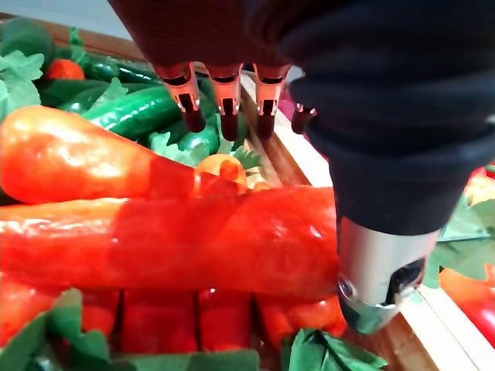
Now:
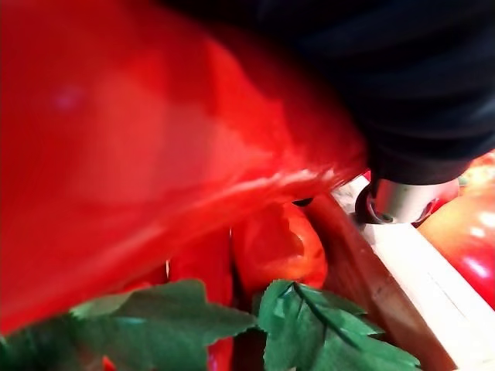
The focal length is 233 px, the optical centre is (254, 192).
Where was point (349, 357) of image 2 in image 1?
out of view
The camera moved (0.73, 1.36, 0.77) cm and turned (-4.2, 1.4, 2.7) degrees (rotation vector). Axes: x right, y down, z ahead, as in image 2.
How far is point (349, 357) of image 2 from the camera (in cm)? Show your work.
Same point in image 1: out of view, so can't triangulate
Estimated depth ~ 7.4 cm
